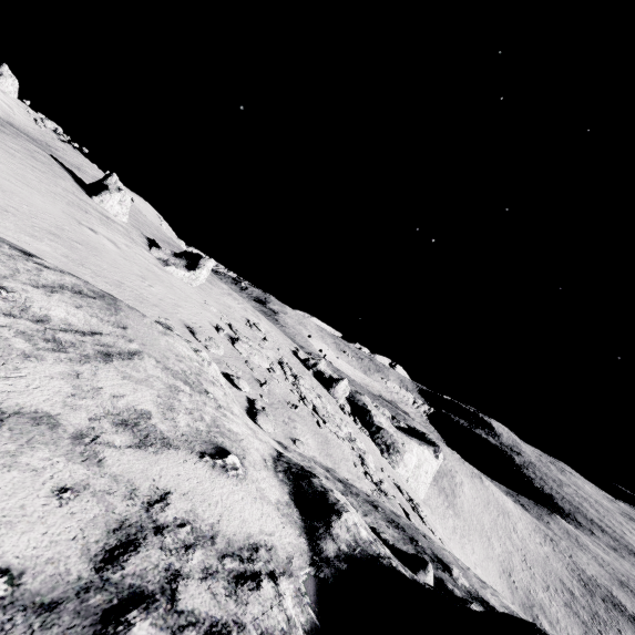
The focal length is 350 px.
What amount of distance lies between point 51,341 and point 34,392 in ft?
5.57

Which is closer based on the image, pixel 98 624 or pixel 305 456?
pixel 98 624

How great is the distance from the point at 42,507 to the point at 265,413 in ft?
36.9

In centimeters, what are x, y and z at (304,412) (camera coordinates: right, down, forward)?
(-83, 599, 2223)

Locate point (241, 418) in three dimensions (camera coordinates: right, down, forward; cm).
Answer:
(-213, 282, 986)

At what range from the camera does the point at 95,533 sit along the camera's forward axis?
3.97 m

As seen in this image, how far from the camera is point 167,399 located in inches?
289

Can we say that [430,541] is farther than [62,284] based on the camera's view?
Yes

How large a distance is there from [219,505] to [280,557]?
3.94ft

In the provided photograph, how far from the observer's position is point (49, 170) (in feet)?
64.8

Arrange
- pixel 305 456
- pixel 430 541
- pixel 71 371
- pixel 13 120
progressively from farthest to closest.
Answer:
pixel 13 120 → pixel 305 456 → pixel 430 541 → pixel 71 371

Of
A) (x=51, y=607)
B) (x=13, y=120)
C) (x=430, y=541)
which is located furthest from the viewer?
(x=13, y=120)

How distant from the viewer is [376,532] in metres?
9.27

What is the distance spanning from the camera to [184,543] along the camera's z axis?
177 inches

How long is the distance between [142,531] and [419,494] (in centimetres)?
5358

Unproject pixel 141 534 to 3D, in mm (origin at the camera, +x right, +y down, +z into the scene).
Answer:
(-2121, 2619, 4258)

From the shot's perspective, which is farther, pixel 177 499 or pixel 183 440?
pixel 183 440

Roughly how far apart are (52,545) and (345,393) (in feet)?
122

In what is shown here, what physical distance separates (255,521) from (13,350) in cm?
480

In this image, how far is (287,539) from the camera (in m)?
5.92

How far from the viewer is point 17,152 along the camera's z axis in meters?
17.8

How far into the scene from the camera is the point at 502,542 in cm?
6734

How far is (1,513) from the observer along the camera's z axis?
358 cm
